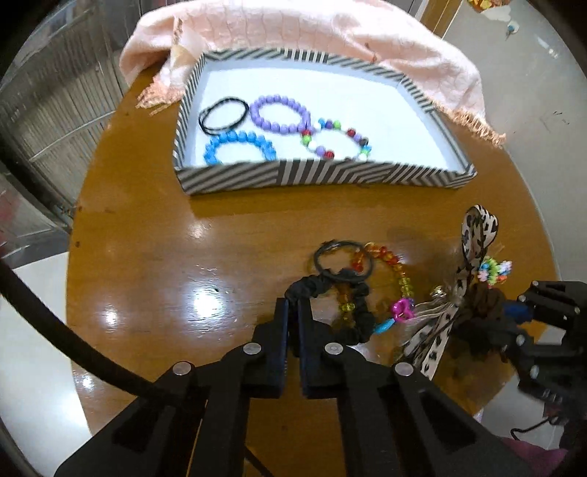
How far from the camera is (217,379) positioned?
6.2 centimetres

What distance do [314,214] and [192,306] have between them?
0.396 feet

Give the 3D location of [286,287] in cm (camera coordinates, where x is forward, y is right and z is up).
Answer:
(16.2, -0.6, -3.0)

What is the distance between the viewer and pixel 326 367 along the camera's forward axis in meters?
0.071

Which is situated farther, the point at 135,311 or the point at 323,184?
the point at 323,184

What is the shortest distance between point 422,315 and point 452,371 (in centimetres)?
8.5

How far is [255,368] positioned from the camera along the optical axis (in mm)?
72

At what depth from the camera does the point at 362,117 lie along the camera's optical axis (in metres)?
0.243

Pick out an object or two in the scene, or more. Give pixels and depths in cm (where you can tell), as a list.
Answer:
- blue bracelet (239, 146)
- purple bracelet (280, 113)
- peach cloth (330, 33)
- striped tray (312, 176): 17.8 cm
- multicoloured bracelet (338, 141)
- black hair tie (222, 113)

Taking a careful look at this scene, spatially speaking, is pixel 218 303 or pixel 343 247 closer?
pixel 218 303

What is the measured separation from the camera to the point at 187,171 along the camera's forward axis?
14.2cm

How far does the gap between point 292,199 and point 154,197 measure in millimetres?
125

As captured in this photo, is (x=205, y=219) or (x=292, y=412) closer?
(x=292, y=412)

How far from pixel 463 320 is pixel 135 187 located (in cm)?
29.9

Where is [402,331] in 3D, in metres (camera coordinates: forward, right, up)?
(0.161, 0.089, -0.071)

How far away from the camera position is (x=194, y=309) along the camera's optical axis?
145mm

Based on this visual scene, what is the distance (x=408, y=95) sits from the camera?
0.280 meters

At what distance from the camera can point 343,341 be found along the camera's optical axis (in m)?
0.131
